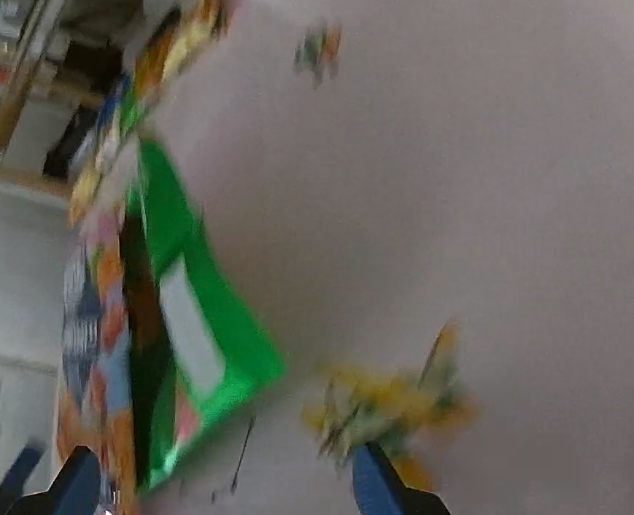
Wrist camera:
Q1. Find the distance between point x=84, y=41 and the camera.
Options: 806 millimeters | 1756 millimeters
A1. 1756 millimeters

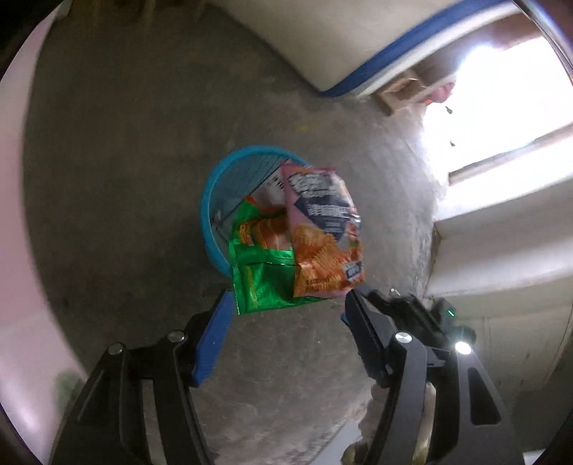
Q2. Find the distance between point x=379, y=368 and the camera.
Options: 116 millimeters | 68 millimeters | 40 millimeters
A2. 68 millimeters

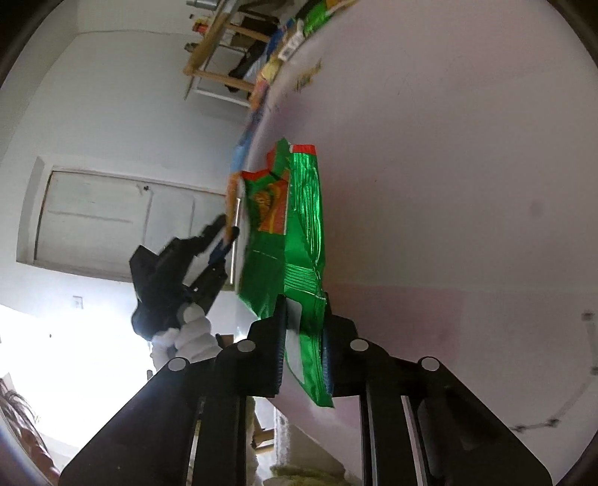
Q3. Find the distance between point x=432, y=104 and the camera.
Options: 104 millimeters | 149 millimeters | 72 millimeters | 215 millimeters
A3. 104 millimeters

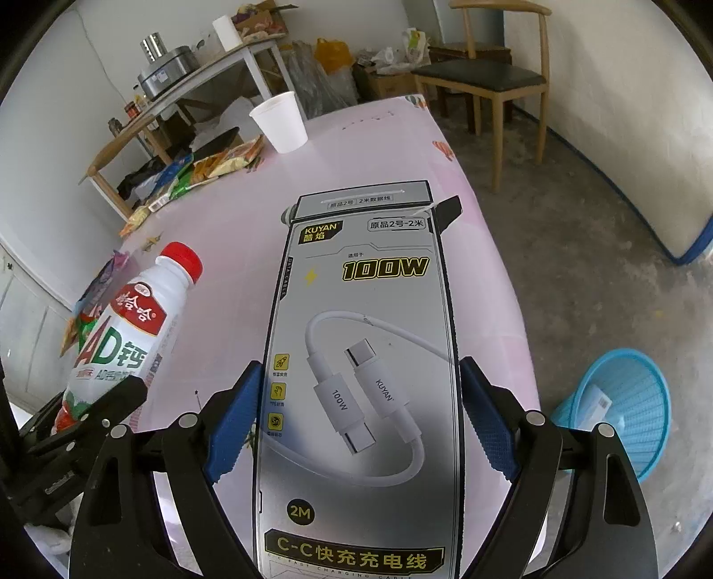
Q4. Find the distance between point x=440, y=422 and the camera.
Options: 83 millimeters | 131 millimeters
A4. 83 millimeters

